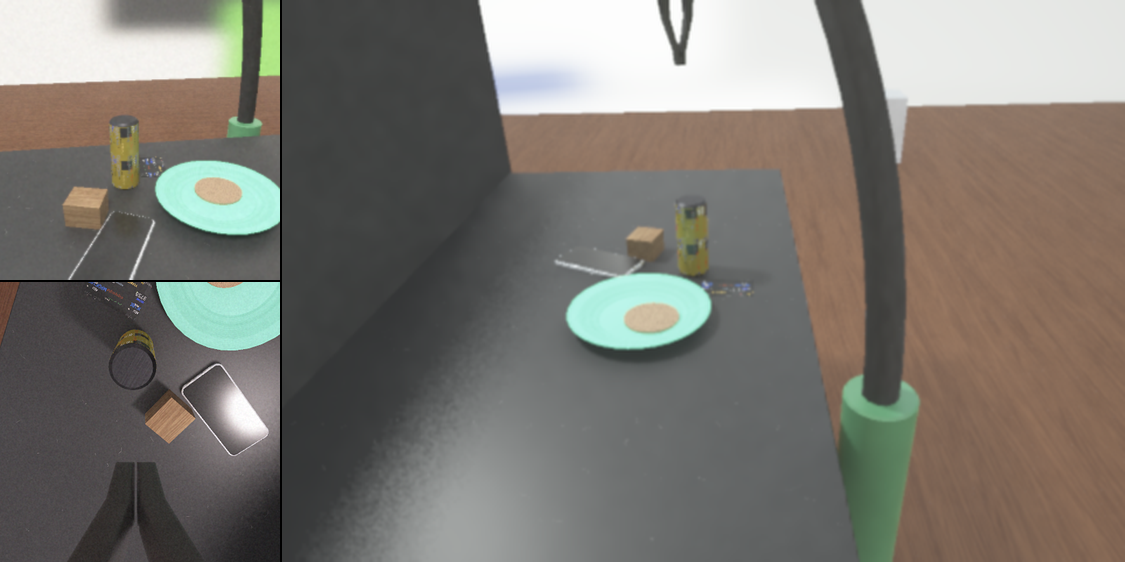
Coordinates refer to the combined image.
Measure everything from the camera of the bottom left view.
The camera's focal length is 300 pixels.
Estimate the extra distance from the camera to the plate at pixel (246, 302) compared with the can at pixel (133, 361). No need to be exact. Tell me briefly.

Roughly 10 cm farther from the camera.

Estimate the distance between the camera and the phone at pixel (225, 409). No need to be exact. Tell me briefly.

It's about 48 cm away.

Could you estimate how far the spot at (219, 341) is from the camera? No need to be exact. Tell me briefly.

Maybe 43 cm.

